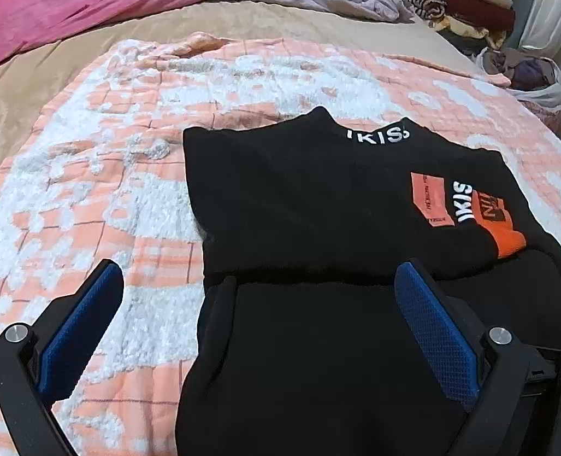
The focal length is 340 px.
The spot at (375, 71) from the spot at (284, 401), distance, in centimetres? About 57.0 cm, straight-line.
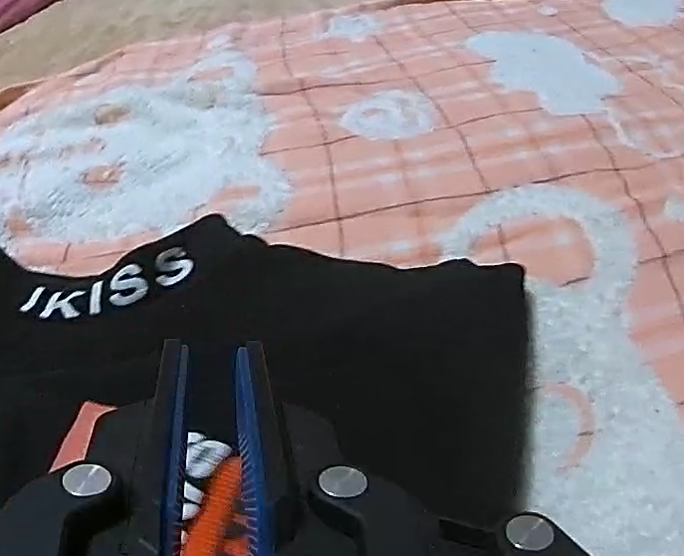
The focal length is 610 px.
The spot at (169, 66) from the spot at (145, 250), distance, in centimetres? About 27.8 cm, straight-line.
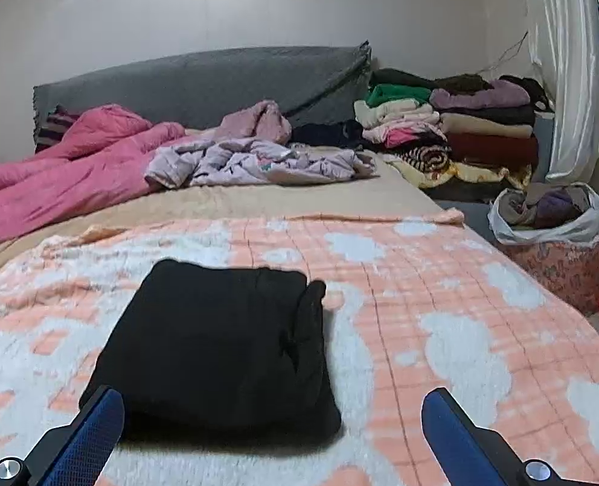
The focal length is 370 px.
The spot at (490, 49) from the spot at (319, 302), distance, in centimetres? About 255.9 cm, straight-line.
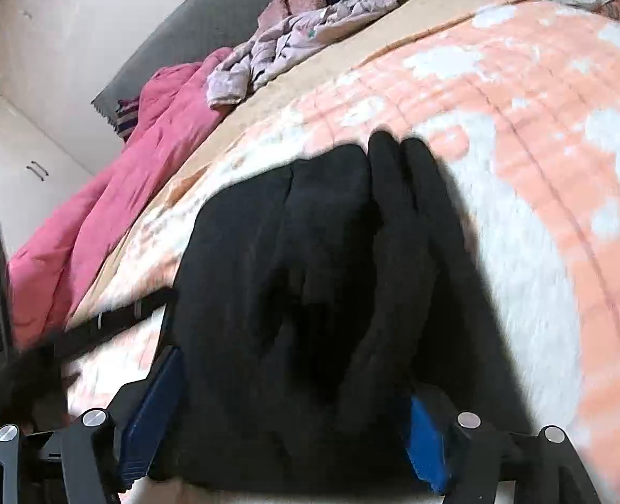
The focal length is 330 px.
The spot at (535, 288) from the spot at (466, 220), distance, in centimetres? About 6.7 cm, straight-line.
